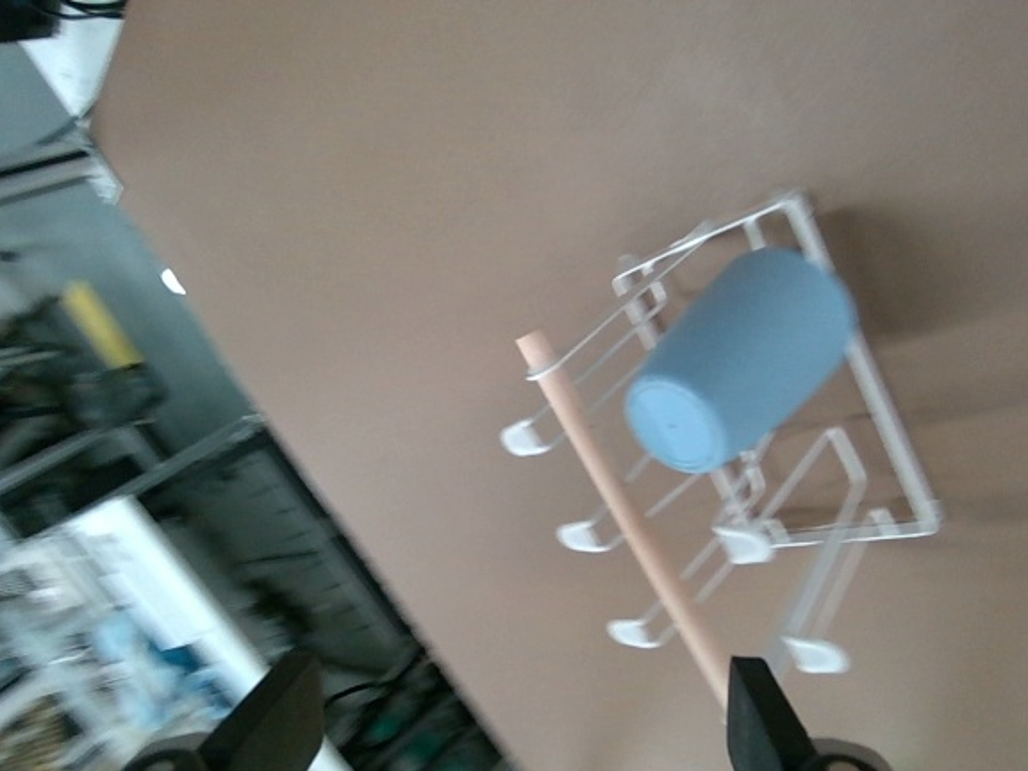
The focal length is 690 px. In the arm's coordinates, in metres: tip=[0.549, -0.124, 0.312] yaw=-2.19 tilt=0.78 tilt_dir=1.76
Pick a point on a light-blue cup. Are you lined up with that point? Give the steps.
Light-blue cup: pixel (759, 343)
Spot straight below the gripper: (828, 315)
Gap right in the picture ≈ -0.017 m
Gap up in the picture ≈ 0.000 m
Picture right, in the arm's axes = (cos(yaw), sin(yaw)) = (cos(-2.19), sin(-2.19)) = (-0.580, -0.814)
Picture up, in the arm's axes = (-sin(yaw), cos(yaw)) = (0.814, -0.580)
Move = gap right * picture right + gap up * picture up = -0.017 * (-0.580, -0.814) + 0.000 * (0.814, -0.580) = (0.010, 0.014) m
Goal = tip + move = (0.549, -0.124) + (0.010, 0.014) = (0.559, -0.110) m
Distance to move = sqrt(0.010^2 + 0.014^2) = 0.017 m
Lined up (within 0.02 m)? 0.017 < 0.02, so yes
